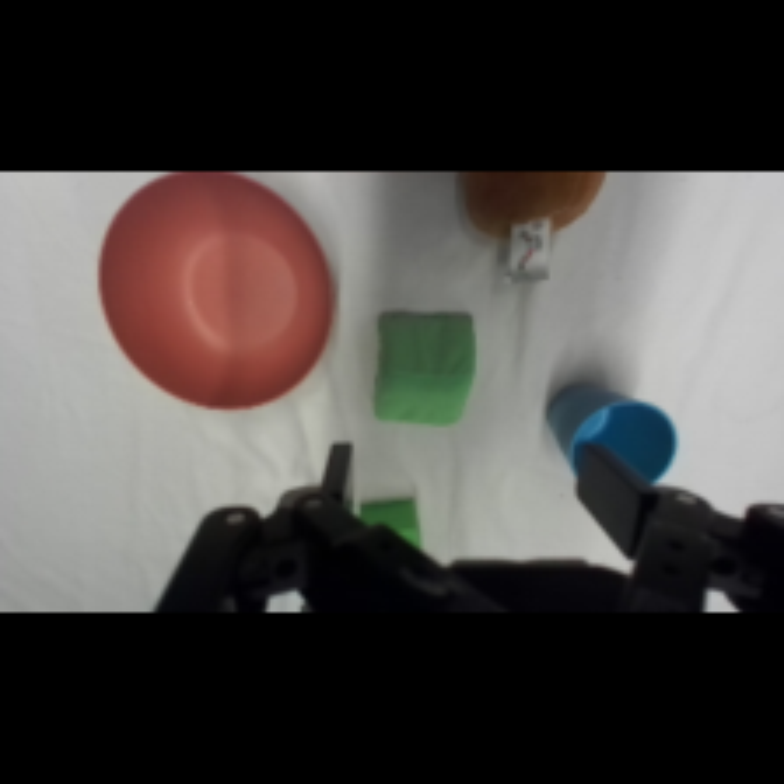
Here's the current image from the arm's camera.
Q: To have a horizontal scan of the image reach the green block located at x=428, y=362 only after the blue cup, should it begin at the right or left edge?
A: right
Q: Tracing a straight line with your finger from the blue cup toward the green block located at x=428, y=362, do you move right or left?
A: left
